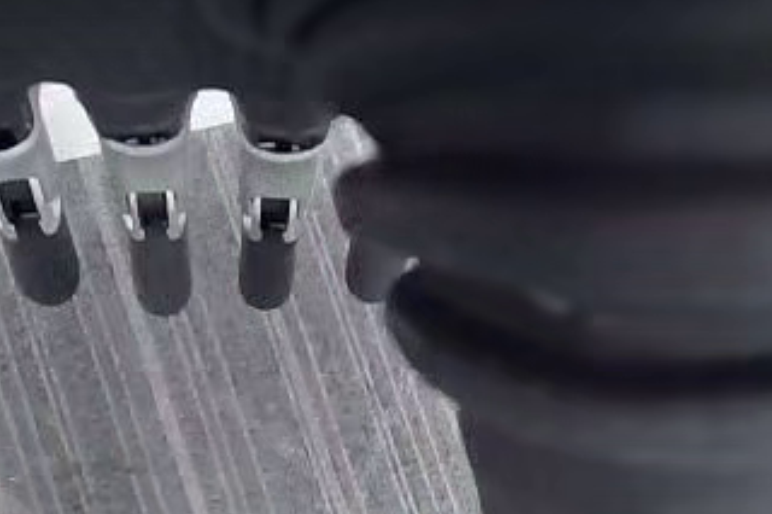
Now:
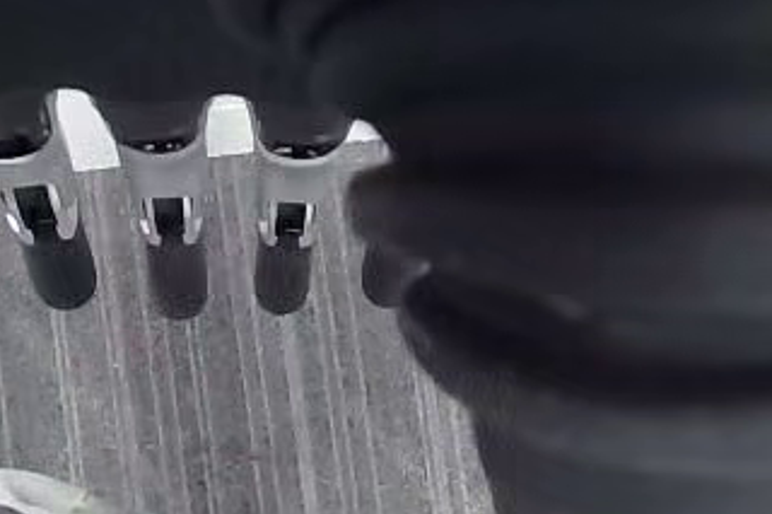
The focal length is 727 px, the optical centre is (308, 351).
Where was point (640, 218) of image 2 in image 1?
on the gripper
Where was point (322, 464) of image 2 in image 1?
[201, 464]
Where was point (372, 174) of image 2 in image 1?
on the gripper
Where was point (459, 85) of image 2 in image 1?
on the gripper
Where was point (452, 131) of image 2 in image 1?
on the gripper
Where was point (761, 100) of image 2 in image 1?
on the gripper
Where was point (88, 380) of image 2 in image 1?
out of view
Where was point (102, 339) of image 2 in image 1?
out of view
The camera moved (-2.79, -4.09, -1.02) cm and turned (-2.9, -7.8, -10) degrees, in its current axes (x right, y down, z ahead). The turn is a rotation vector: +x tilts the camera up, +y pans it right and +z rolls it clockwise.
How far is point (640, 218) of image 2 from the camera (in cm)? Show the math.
Same point in image 1: it moves with the camera, so can't triangulate
Depth by eye: about 4.8 cm
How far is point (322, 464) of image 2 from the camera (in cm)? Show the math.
Same point in image 1: (201, 464)
Lens distortion: small
With the camera's turn undone = (201, 464) rotated by (2.9, 7.8, 10) degrees = (286, 414)
Disparity in y = 414 - 464 = -50 px
Pixels from centre = 414 - 351 = 63 px
Depth = (focal length * move down - pixels from centre * move ahead) / disparity = (727 * (-4.09) - 63 * (-1.02)) / (-50) = (-2973.43 - (-64.26)) / (-50) = -2909.17 / (-50) = 58.2 cm
